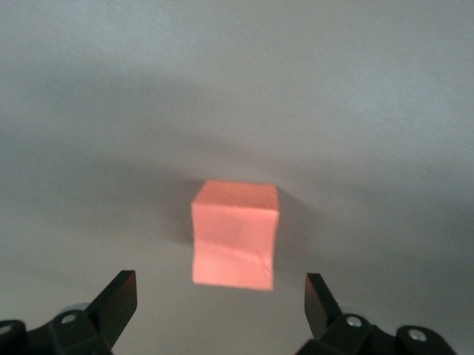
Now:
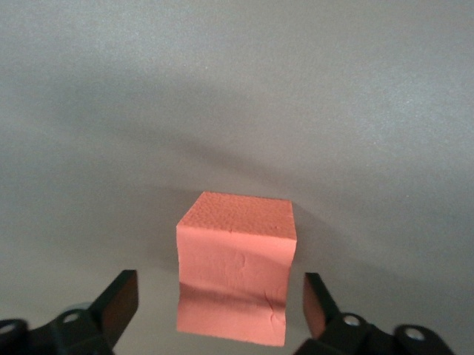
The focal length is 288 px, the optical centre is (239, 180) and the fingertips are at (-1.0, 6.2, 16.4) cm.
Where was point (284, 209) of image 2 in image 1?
[270, 191]
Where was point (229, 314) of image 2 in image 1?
[231, 267]
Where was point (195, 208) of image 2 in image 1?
[202, 192]
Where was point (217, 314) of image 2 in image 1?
[222, 267]
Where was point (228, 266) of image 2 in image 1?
[230, 232]
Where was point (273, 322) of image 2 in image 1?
[264, 272]
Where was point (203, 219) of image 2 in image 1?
[210, 199]
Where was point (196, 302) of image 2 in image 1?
[207, 258]
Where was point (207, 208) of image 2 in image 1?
[211, 191]
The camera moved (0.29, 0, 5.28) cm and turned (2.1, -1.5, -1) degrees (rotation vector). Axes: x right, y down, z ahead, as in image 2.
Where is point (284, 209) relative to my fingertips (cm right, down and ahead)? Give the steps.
Match in image 1: (270, 191)
Lens distortion: small
With the camera's turn undone = (270, 191) rotated by (-2.1, 1.5, 1) degrees = (277, 202)
Parallax in x = 277 − 284 = -7 px, too small to triangulate
Depth by eye ≈ 17.1 cm
Right of the camera = (x − centre x) × depth / focal length = (284 − 239) × 17.1 / 288 = 2.7 cm
Down from the camera = (y − centre y) × depth / focal length = (209 − 180) × 17.1 / 288 = 1.7 cm
From the fingertips = (right, down, depth) − fingertips = (2.7, 1.7, 17.1) − (-1.0, 6.2, 16.4) = (3.7, -4.5, 0.7) cm
Would the fingertips close on that exact spot? no
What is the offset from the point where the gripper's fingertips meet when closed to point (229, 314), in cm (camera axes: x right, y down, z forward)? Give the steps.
Match in image 1: (231, 267)
Lens distortion: small
With the camera's turn undone = (231, 267) rotated by (-2.1, 1.5, 1) degrees = (237, 279)
Parallax in y = 279 − 314 = -35 px
Pixels from centre = 279 − 180 = 99 px
Depth = (focal length × move down − pixels from centre × move ahead) / parallax = (288 × 0 − 99 × 5.28) / (-35) = (0 − 522.72) / (-35) = -522.72 / (-35) = 14.9 cm
Right of the camera = (x − centre x) × depth / focal length = (229 − 239) × 14.9 / 288 = -0.5 cm
Down from the camera = (y − centre y) × depth / focal length = (314 − 180) × 14.9 / 288 = 6.9 cm
From the fingertips = (right, down, depth) − fingertips = (-0.5, 6.9, 14.9) − (-1.0, 6.2, 16.4) = (0.5, 0.7, -1.5) cm
Would the fingertips close on that exact spot? yes
